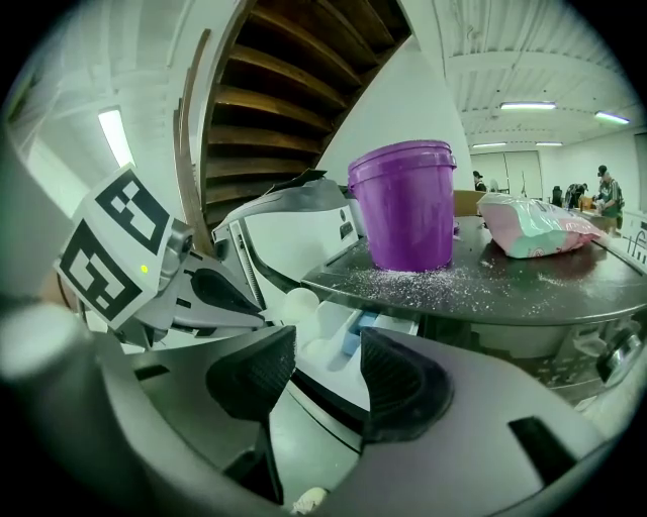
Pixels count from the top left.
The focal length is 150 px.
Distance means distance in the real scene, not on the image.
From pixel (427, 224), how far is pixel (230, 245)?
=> 70.6 cm
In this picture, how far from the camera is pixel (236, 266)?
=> 64.4 cm
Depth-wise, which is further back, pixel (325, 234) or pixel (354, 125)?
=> pixel (354, 125)
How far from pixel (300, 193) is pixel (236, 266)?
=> 44.1 cm
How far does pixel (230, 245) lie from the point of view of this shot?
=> 61.9 cm
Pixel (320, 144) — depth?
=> 154.6 cm
